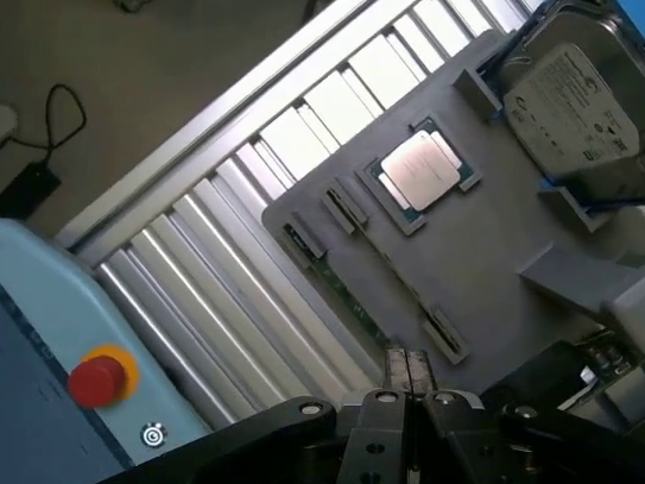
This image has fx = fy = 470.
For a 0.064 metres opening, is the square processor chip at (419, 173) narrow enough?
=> Yes
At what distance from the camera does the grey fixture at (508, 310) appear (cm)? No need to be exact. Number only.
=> 32
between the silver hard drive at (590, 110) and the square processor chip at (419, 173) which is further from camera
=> square processor chip
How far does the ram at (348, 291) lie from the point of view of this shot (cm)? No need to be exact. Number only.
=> 32
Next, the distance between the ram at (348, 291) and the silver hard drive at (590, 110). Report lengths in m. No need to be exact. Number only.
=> 0.19
